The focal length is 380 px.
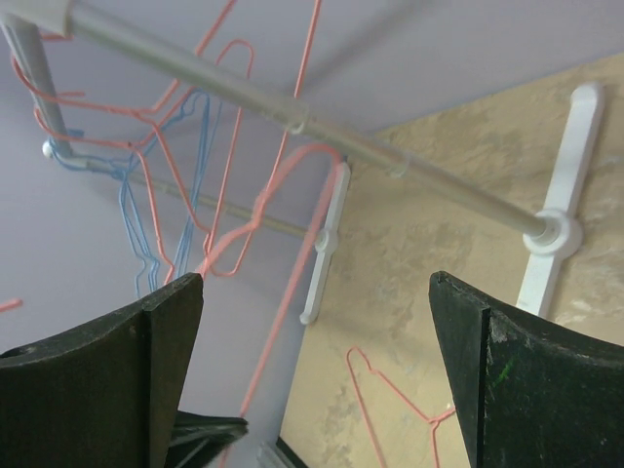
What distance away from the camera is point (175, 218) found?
76.9 cm

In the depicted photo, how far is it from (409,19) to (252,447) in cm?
89.1

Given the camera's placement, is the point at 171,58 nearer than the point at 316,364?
Yes

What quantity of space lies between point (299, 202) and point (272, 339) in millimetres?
324

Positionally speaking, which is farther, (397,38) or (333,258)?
(333,258)

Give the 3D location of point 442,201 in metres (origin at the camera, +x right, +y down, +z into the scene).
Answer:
(0.205, -0.062, 0.632)

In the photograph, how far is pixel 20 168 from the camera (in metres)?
0.636

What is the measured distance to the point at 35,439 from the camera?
0.211 feet

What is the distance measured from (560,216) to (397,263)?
0.950 feet

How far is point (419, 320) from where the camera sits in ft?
1.981

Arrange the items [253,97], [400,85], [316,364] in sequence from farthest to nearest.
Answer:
[316,364], [400,85], [253,97]

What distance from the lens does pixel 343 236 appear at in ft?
2.778

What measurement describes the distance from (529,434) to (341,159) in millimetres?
894

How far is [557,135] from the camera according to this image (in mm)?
496

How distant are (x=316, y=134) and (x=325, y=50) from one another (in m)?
0.410

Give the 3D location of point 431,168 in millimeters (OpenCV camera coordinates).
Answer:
(103, -64, 348)

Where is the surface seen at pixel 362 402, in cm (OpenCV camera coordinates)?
(7.6, 28.2, 66.0)

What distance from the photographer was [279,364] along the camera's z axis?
2.917ft

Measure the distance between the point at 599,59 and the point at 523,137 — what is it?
0.396 feet

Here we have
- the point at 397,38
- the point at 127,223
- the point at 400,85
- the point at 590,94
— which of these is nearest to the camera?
the point at 590,94

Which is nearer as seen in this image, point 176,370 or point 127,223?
point 176,370

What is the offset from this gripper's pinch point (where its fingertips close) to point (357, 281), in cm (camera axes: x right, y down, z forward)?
(7.8, 6.8, 61.4)

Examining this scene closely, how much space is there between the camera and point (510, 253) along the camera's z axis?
0.506 metres

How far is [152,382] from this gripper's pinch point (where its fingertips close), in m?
0.068

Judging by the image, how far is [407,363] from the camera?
601 mm

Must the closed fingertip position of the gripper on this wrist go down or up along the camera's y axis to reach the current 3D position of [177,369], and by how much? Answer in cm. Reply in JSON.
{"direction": "down", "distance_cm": 2.6}

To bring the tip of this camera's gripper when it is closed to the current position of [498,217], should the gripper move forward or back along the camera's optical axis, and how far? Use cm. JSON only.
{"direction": "forward", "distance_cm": 25.4}
